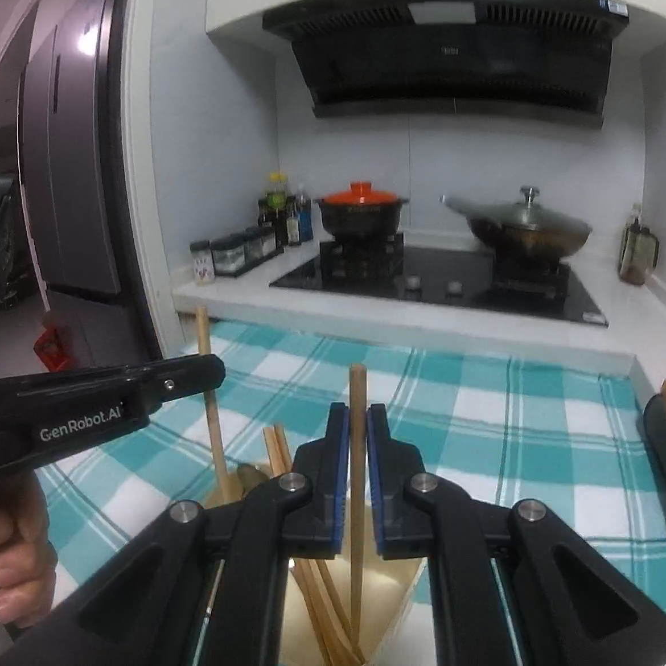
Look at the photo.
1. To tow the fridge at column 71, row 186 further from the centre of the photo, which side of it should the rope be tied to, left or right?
left
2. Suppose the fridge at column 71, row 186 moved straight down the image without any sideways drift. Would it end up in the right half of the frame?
no
